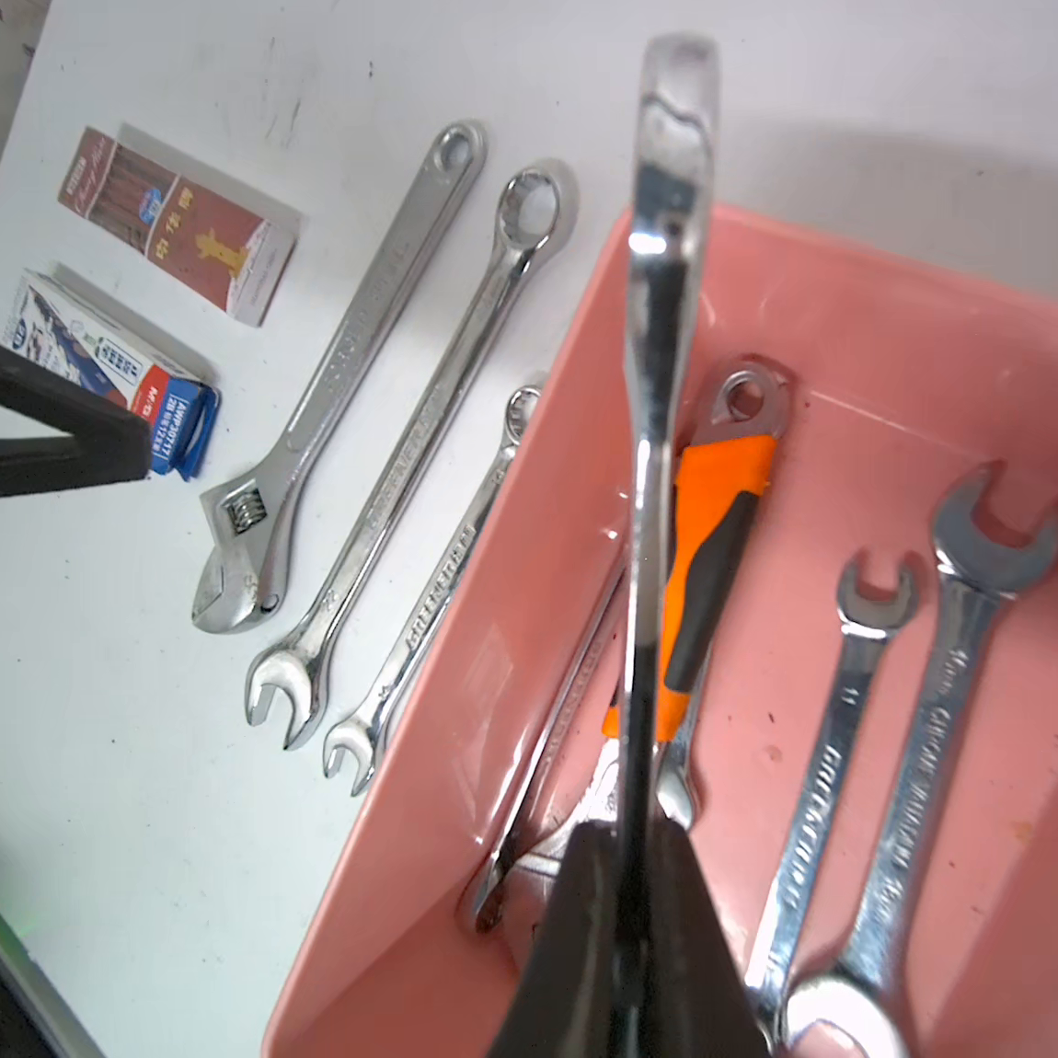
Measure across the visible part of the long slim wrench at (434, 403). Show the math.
Actual span ~ 24.4 cm
Edges: (285, 694), (558, 162)
Span in pixels = sqrt((558 - 285)**2 + (694 - 162)**2) = 598 px
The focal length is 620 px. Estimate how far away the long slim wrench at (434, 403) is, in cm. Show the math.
Depth = focal length * actual span / span in pixels = 620 * 24.4 / 598 = 25.3 cm
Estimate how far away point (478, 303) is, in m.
0.26
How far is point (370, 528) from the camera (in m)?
0.27
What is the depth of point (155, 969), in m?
0.30
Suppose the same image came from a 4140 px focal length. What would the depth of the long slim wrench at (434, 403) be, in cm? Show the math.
Depth = focal length * actual span / span in pixels = 4140 * 24.4 / 598 = 168.9 cm
